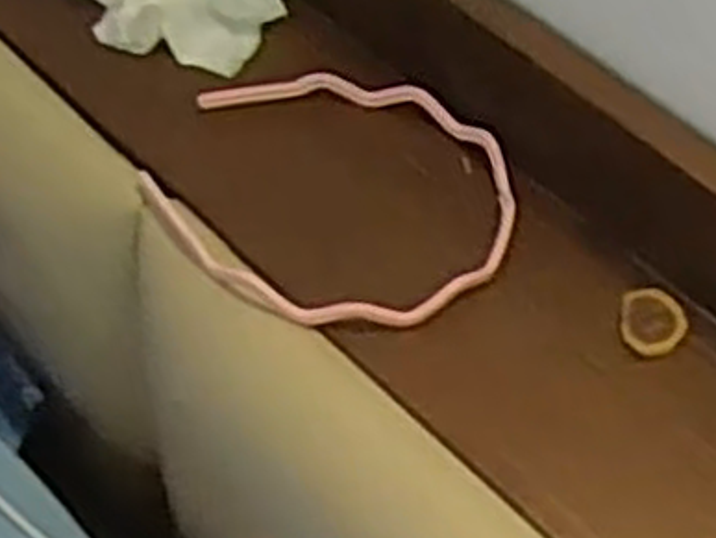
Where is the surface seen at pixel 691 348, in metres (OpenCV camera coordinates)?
(0.125, 0.030, 0.514)

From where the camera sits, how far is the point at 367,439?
0.505 meters

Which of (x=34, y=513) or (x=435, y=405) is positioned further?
(x=34, y=513)

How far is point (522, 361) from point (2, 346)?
0.327 metres

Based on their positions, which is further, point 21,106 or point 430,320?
point 21,106

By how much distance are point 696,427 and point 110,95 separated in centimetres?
28.2

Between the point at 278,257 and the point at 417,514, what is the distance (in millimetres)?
116

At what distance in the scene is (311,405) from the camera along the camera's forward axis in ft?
1.700

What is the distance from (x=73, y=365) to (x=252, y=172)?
174mm

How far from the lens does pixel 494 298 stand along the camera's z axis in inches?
20.73

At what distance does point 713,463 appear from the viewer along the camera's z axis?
48.7 centimetres

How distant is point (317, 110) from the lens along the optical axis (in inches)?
23.00

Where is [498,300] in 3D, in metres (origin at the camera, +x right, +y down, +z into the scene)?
(0.054, 0.012, 0.526)

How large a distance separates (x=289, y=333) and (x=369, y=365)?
0.032 m

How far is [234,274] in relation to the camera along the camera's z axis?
0.532 metres

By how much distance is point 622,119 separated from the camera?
514 millimetres

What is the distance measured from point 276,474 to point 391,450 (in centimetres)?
7.4

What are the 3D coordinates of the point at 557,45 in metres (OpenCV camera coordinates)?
(0.078, -0.087, 0.535)

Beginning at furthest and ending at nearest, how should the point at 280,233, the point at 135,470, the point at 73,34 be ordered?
the point at 135,470, the point at 73,34, the point at 280,233

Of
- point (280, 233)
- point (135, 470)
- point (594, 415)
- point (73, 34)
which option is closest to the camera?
point (594, 415)

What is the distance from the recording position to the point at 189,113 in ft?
1.926

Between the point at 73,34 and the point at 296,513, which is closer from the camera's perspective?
the point at 296,513

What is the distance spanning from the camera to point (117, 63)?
1.987 feet
